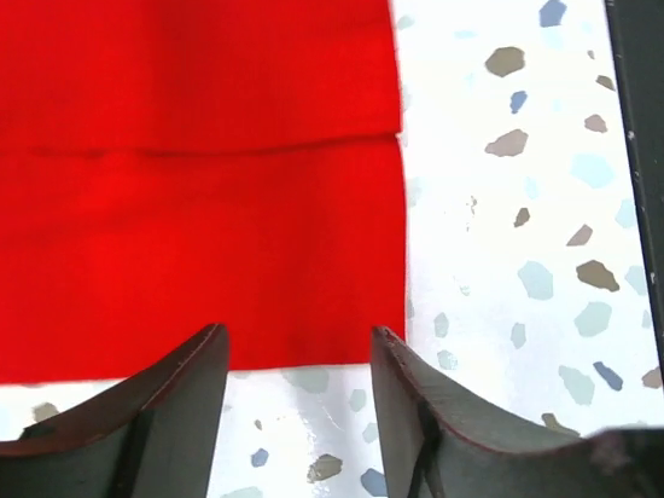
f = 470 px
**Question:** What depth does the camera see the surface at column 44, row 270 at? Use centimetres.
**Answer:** 22.9

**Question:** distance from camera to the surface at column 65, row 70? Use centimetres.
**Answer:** 23.6

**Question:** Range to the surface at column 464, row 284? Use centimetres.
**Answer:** 22.2

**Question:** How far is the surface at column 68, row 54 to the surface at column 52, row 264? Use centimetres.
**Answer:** 10.6

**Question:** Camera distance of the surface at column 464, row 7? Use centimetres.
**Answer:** 23.2

